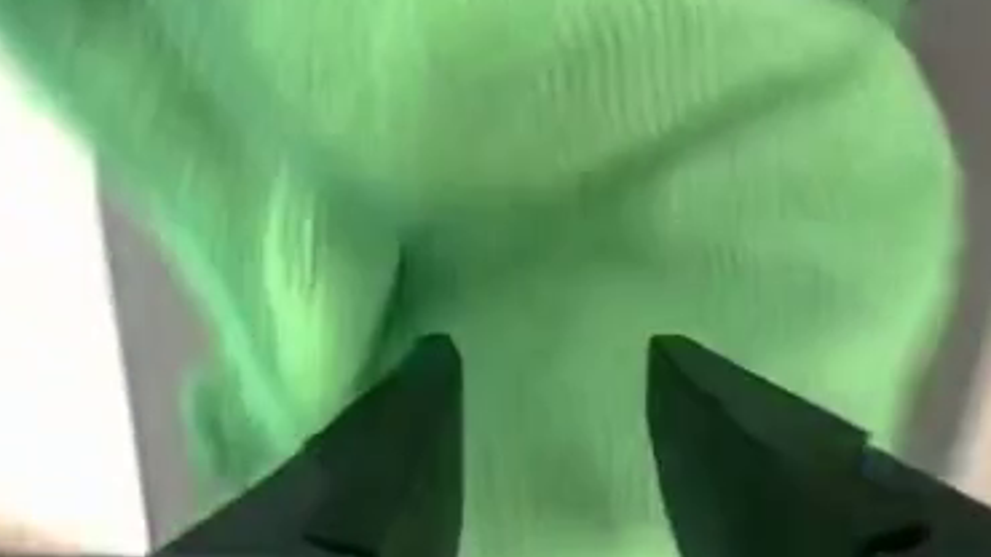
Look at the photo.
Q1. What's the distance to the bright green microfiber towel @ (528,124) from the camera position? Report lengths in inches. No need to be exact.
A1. Close to 5 inches.

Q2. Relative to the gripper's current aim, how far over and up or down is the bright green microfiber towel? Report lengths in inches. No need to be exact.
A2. Move the gripper 0 inches left and 1 inch up.

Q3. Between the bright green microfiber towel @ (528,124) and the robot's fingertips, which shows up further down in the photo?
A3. In the photo, the robot's fingertips appear further down.

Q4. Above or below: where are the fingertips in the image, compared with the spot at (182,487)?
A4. The fingertips appear above the spot at (182,487) in the image.

